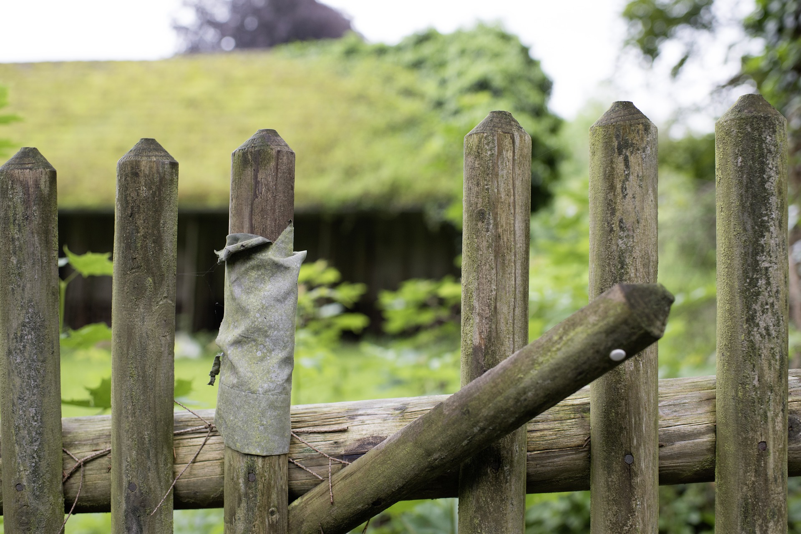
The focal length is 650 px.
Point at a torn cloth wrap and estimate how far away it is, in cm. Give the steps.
Location: (257, 342)
Endpoints: (252, 453), (262, 237)
Size in the image = √((262 − 252)² + (453 − 237)²) = 216 px
Real size ≈ 22.0 cm
Depth = focal length × real size ÷ size in the image = 650 × 22.0 ÷ 216 = 66.2 cm
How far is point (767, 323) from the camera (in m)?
0.654
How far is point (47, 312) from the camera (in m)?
0.701
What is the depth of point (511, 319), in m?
0.662
